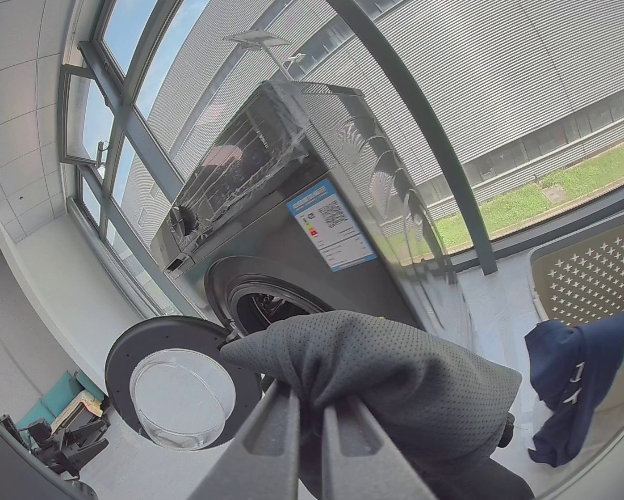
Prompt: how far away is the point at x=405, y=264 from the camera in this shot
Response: Its depth is about 30.5 cm.

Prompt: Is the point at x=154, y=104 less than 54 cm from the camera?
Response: no

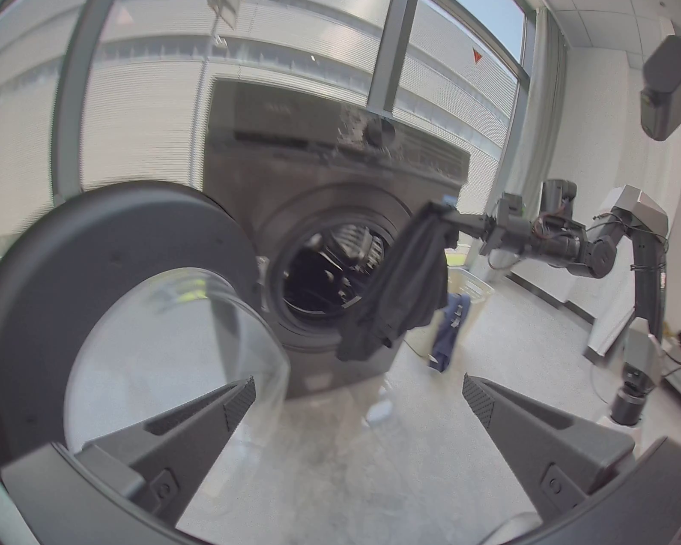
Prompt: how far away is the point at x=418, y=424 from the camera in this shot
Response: Its depth is about 65.9 cm.

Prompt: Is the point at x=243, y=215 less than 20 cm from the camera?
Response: no

